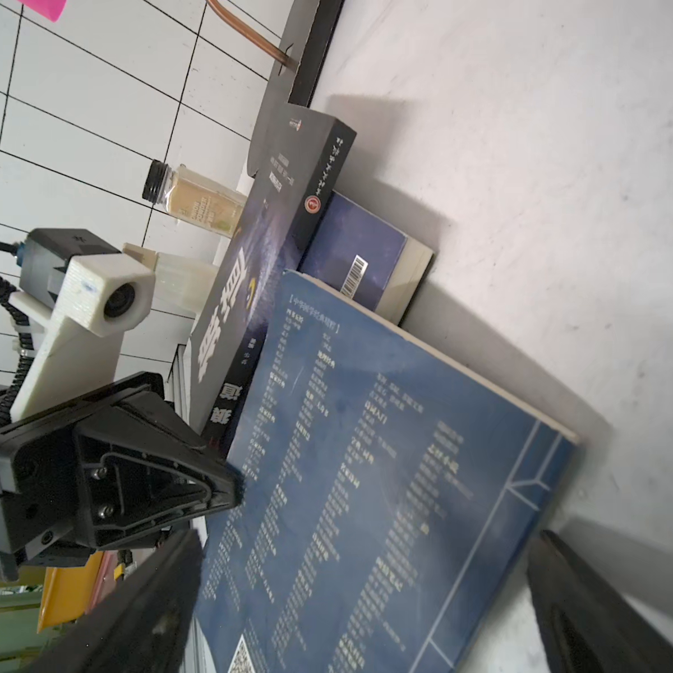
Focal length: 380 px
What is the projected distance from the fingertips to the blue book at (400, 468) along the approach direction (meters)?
The forward offset of the blue book at (400, 468) from the gripper's fingertips along the gripper's axis is 0.027 meters.
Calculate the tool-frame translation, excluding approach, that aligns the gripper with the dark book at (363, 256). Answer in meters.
The alignment correction needed for the dark book at (363, 256) in the gripper frame is 0.002 meters left and 0.042 meters up.
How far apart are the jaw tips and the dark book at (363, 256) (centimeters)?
The dark book at (363, 256) is located 11.2 centimeters from the end effector's fingertips.
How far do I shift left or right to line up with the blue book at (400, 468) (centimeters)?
The lateral offset of the blue book at (400, 468) from the gripper fingertips is 1.0 centimeters right.
